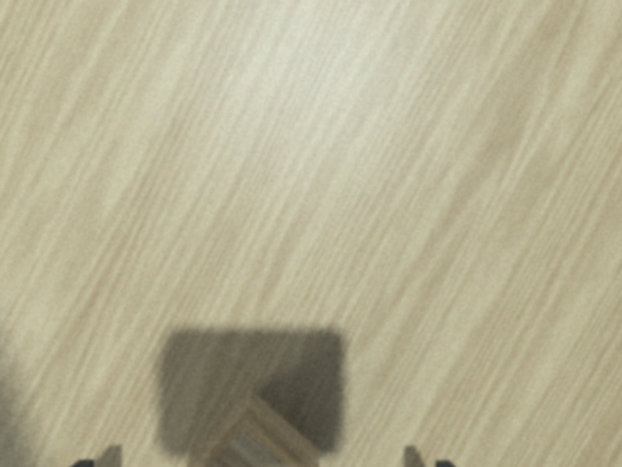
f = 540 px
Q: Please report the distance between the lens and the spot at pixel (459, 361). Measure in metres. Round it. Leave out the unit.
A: 0.20
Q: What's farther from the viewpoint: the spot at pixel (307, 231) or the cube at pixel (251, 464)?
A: spot at pixel (307, 231)
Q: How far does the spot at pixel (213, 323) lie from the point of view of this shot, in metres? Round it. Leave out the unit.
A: 0.20
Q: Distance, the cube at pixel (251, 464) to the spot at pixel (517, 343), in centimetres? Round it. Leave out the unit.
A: 11
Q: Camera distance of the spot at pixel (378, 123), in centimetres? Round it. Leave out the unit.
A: 19
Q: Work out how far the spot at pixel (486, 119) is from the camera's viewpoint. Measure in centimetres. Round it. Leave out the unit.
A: 19
